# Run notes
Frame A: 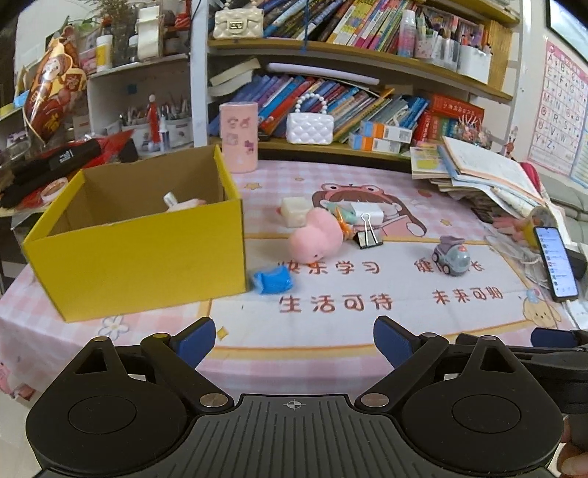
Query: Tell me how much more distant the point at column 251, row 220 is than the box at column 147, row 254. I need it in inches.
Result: 8.1
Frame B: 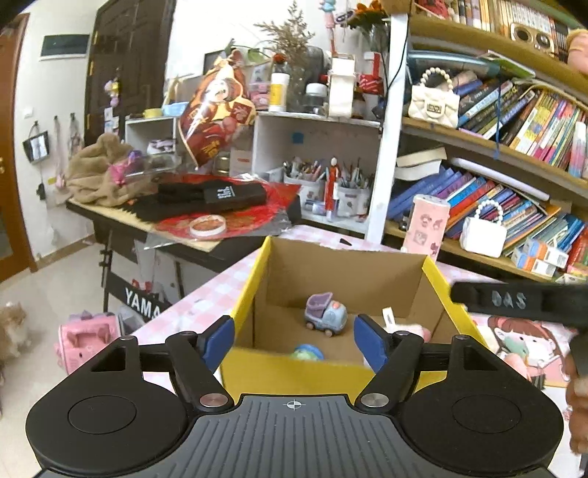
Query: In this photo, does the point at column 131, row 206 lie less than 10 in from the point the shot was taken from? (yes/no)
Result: no
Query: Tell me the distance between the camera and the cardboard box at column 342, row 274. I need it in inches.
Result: 15.4
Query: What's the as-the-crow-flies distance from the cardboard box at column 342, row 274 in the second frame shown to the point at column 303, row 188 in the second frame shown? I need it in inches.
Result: 21.4
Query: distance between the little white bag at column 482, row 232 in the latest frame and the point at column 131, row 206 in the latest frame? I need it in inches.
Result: 39.7
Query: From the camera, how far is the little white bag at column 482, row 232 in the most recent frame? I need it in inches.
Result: 22.8
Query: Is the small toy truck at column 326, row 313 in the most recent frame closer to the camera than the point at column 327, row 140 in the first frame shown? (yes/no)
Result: yes
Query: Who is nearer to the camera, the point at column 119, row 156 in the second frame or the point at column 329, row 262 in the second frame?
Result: point at column 329, row 262 in the second frame
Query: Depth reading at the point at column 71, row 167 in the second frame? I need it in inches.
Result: 30.1
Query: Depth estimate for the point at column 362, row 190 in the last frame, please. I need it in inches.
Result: 33.0
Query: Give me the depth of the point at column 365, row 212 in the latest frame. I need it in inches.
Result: 33.6
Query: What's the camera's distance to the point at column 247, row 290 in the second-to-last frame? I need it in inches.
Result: 12.4
